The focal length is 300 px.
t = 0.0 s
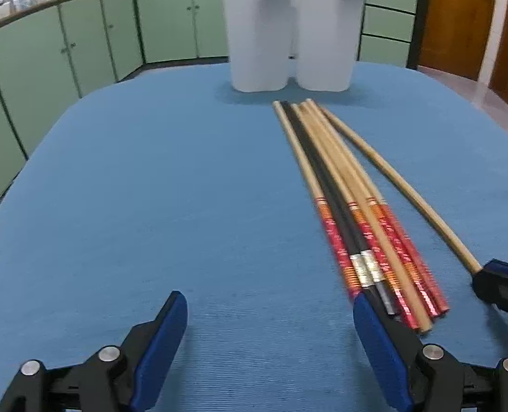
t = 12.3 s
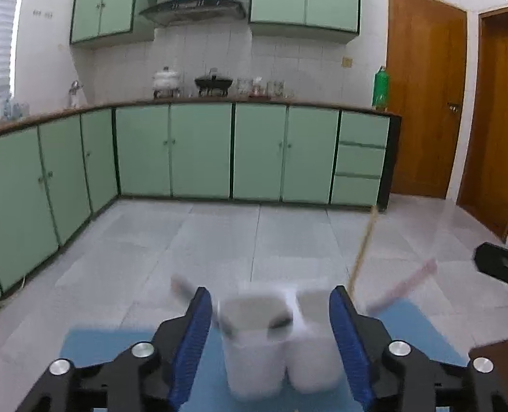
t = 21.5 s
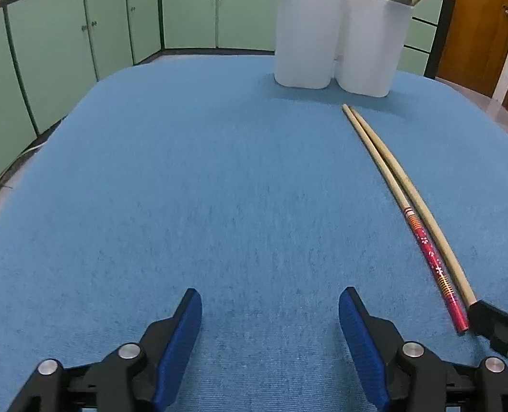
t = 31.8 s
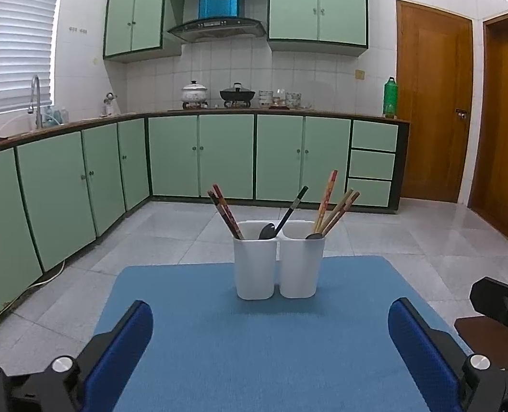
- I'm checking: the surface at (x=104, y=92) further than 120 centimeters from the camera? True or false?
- true
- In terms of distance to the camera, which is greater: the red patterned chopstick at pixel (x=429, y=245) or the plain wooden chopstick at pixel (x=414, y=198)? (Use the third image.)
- the plain wooden chopstick
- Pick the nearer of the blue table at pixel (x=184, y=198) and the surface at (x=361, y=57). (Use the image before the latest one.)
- the blue table at pixel (x=184, y=198)
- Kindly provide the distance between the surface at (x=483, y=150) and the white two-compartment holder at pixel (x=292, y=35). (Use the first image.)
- 24 centimeters
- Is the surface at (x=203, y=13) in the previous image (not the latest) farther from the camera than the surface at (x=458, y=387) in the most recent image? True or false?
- true
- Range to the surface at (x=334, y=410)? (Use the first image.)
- 10 centimeters
